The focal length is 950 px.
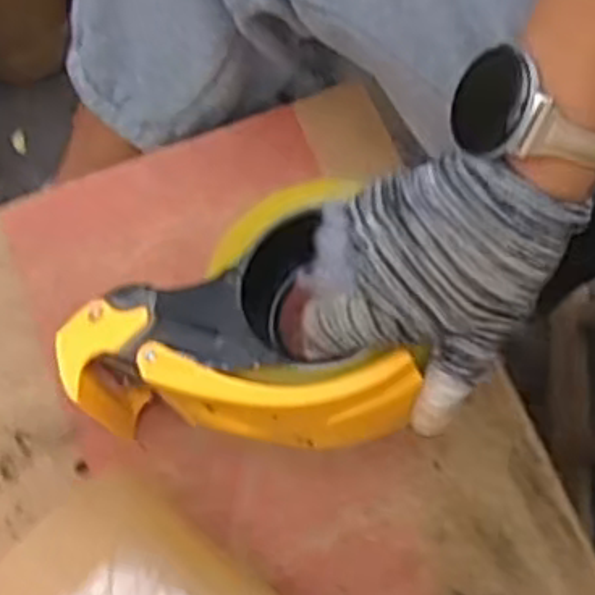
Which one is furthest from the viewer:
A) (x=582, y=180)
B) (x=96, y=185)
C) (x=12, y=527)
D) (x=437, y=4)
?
(x=96, y=185)

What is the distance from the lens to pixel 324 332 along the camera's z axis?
37.6cm

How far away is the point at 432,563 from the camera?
47.2 centimetres

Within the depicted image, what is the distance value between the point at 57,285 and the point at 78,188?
0.057 meters

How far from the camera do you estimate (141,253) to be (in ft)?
1.651

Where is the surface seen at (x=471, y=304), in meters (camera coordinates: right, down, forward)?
(0.066, 0.002, 0.367)

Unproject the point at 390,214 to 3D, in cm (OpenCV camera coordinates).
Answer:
(3.7, -3.4, 38.0)

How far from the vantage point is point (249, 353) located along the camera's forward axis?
1.325ft

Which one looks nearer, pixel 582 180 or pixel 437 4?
pixel 582 180

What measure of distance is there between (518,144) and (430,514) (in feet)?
0.679

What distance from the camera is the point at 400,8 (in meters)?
0.409

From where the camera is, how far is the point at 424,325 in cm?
36.9

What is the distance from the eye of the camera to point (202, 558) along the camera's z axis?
1.312ft

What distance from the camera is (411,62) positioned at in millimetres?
435

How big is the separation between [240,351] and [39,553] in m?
0.111

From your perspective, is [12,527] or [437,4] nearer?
[437,4]

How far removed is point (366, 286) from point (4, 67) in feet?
1.582

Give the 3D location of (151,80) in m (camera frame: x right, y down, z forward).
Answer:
(-0.079, -0.118, 0.504)

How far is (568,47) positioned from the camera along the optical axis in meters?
0.364

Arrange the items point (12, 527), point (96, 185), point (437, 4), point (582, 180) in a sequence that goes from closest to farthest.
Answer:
point (582, 180)
point (437, 4)
point (12, 527)
point (96, 185)

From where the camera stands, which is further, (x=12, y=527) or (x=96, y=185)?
(x=96, y=185)

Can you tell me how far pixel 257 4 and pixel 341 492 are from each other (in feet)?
0.783

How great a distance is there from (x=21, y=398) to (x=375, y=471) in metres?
0.180
